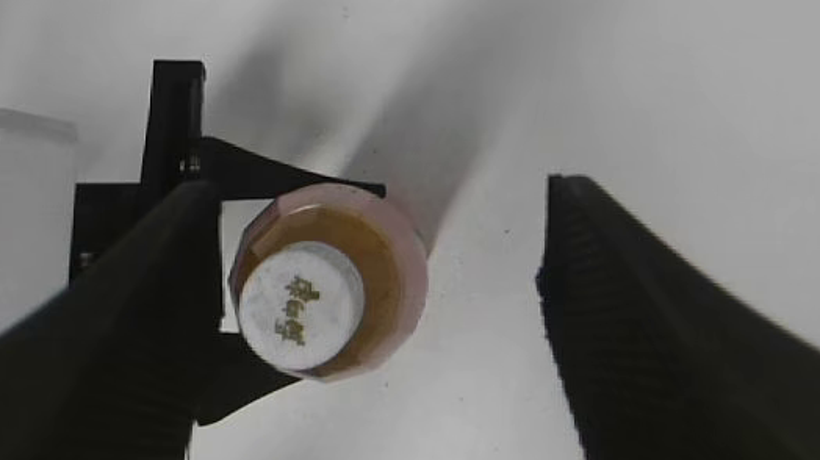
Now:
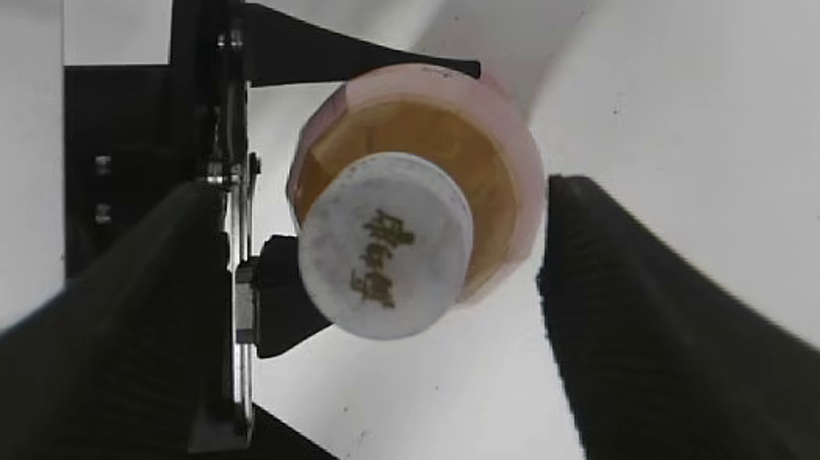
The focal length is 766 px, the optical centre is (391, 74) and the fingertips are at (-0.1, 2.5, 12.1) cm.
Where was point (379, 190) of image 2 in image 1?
[297, 263]
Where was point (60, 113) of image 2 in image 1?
[71, 212]
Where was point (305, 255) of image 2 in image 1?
[244, 310]
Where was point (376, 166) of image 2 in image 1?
[296, 247]
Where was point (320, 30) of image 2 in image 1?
[261, 158]
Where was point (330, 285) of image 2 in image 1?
[261, 330]
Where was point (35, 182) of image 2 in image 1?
[51, 259]
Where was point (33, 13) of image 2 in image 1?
[58, 140]
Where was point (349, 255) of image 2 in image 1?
[274, 308]
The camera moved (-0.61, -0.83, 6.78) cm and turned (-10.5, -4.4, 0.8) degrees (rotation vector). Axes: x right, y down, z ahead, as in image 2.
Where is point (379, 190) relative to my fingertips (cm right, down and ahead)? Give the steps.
Same point in image 1: (297, 263)
Lens distortion: small
With the camera's turn undone = (297, 263) rotated by (10.5, 4.4, -0.8) degrees = (360, 119)
Disparity in y = 119 - 190 = -71 px
Pixels from centre = 119 - 74 = 45 px
Depth = (focal length * move down - pixels from centre * move ahead) / disparity = (766 * (-0.83) - 45 * 6.78) / (-71) = (-635.78 - 305.1) / (-71) = -940.88 / (-71) = 13.3 cm
Right of the camera = (x - centre x) * depth / focal length = (379 - 391) * 13.3 / 766 = -0.2 cm
Down from the camera = (y - centre y) * depth / focal length = (190 - 74) * 13.3 / 766 = 2.0 cm
From the fingertips = (right, down, depth) - fingertips = (-0.2, 2.0, 13.3) - (-0.1, 2.5, 12.1) = (-0.1, -0.5, 1.2) cm
Is that point where the fingertips would close? maybe
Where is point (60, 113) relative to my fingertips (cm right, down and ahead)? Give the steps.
Same point in image 1: (71, 212)
Lens distortion: small
With the camera's turn undone = (71, 212) rotated by (10.5, 4.4, -0.8) degrees = (144, 72)
Disparity in x = 144 - 60 = 84 px
Pixels from centre = 144 - 391 = -247 px
Depth = (focal length * move right - pixels from centre * move ahead) / disparity = (766 * (-0.61) - (-247) * 6.78) / 84 = (-467.26 - (-1674.66)) / 84 = 1207.4 / 84 = 14.4 cm
Right of the camera = (x - centre x) * depth / focal length = (60 - 391) * 14.4 / 766 = -6.2 cm
Down from the camera = (y - centre y) * depth / focal length = (113 - 74) * 14.4 / 766 = 0.7 cm
From the fingertips = (right, down, depth) - fingertips = (-6.2, 0.7, 14.4) - (-0.1, 2.5, 12.1) = (-6.1, -1.8, 2.3) cm
Is that point where the fingertips would close? no
